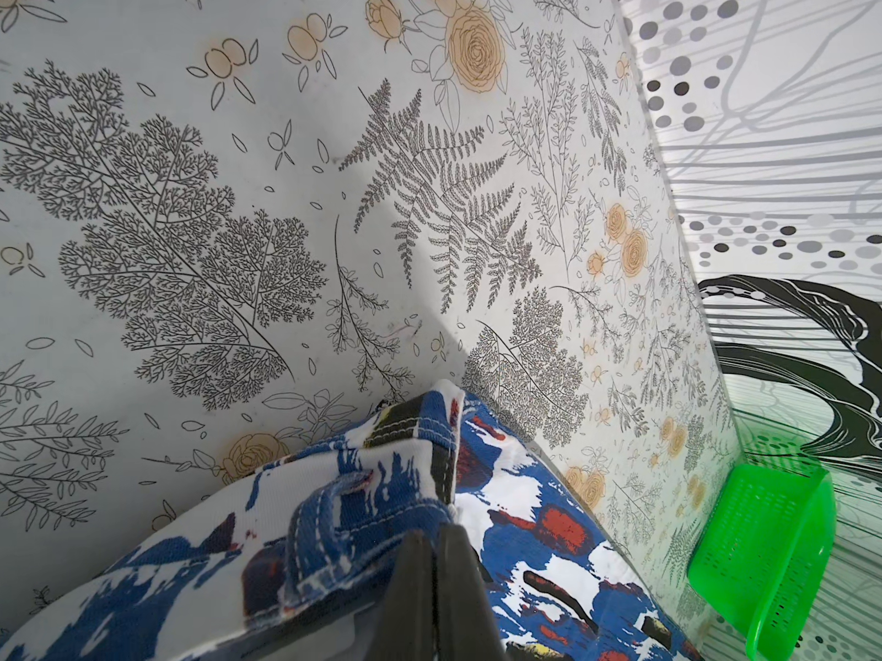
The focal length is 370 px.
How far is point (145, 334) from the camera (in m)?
0.155
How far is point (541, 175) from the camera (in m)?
0.262
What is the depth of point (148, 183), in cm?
14.6
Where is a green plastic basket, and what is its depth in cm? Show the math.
Location: (759, 561)
Edge pixels: (734, 626), (794, 474)
Size in pixels = sqrt((794 - 734)^2 + (626 - 474)^2) = 163 px
Actual size ≈ 22.2 cm
Distance = focal length * actual size / size in pixels = 370 * 22.2 / 163 = 50.4 cm
